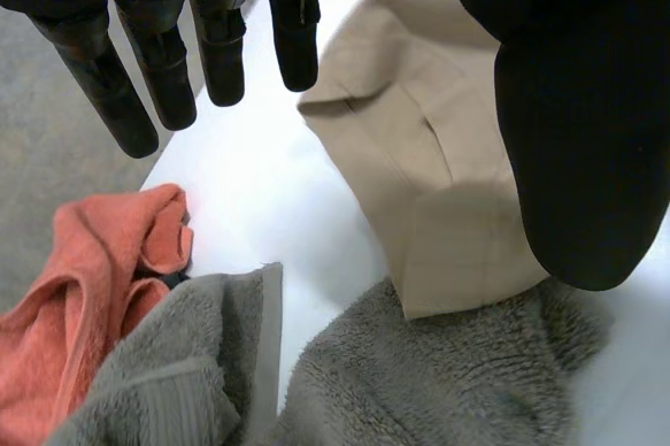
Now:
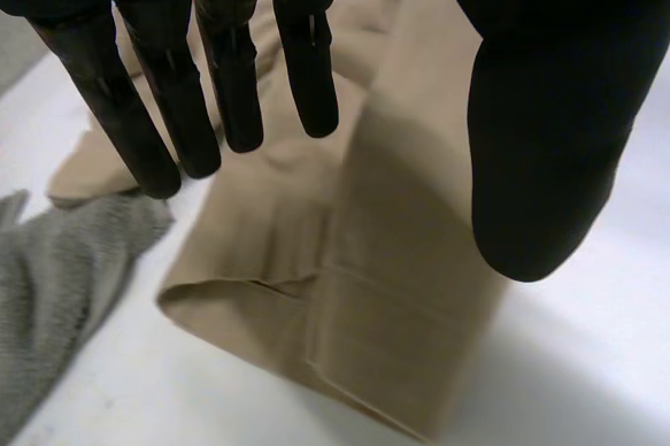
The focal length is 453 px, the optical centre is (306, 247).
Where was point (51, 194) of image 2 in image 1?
[409, 307]
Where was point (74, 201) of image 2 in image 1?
[447, 313]
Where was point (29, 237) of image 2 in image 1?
[381, 366]
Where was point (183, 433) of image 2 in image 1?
out of view
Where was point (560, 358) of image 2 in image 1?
out of view
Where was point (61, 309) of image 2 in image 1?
out of view
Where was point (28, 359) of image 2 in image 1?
out of view
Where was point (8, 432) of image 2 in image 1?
out of view
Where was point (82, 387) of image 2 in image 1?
out of view
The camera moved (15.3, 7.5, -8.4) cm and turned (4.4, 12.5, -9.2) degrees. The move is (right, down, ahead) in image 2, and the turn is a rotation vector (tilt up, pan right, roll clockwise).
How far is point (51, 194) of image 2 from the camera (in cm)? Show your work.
Same point in image 1: (409, 307)
Lens distortion: small
Corrected for the turn = (409, 307) rotated by (-4.4, -12.5, 9.2) degrees = (296, 349)
Parallax in x = 296 - 51 = 245 px
Pixels from centre = 296 - 306 = -10 px
Depth = (focal length · move right - pixels from centre · move ahead) / parallax = (453 · 15.3 - (-10) · (-8.4)) / 245 = (6930.9 - 84) / 245 = 6846.9 / 245 = 27.9 cm
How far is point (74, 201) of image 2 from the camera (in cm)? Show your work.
Same point in image 1: (447, 313)
Lens distortion: small
Corrected for the turn = (447, 313) rotated by (-4.4, -12.5, 9.2) degrees = (331, 359)
Parallax in x = 331 - 74 = 257 px
Pixels from centre = 331 - 306 = 25 px
Depth = (focal length · move right - pixels from centre · move ahead) / parallax = (453 · 15.3 - 25 · (-8.4)) / 257 = (6930.9 - (-210)) / 257 = 7140.9 / 257 = 27.8 cm
